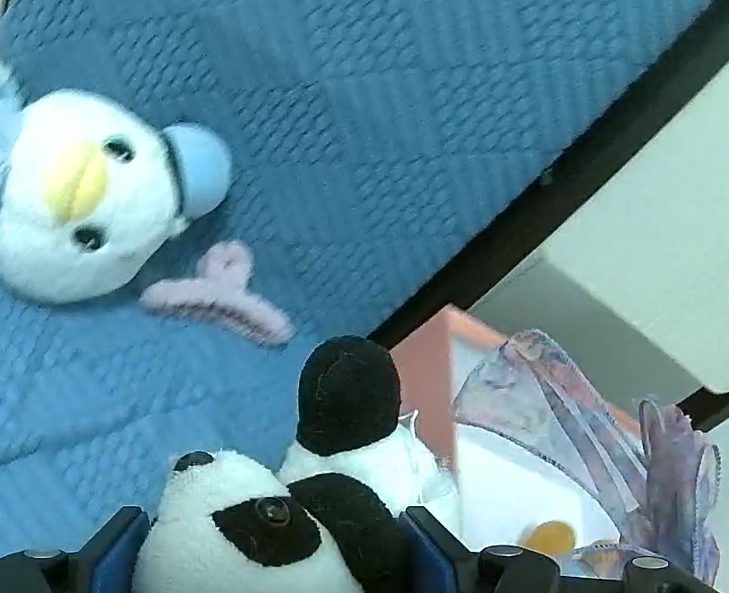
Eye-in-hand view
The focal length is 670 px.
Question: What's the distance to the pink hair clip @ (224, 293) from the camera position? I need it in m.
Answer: Roughly 0.463 meters from the viewpoint.

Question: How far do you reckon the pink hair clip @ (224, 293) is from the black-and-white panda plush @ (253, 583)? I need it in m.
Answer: I'd say 0.361 meters.

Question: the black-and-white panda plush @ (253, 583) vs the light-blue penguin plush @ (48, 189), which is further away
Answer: I think the light-blue penguin plush.

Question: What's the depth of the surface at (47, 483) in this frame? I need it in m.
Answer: 0.344 meters, roughly.

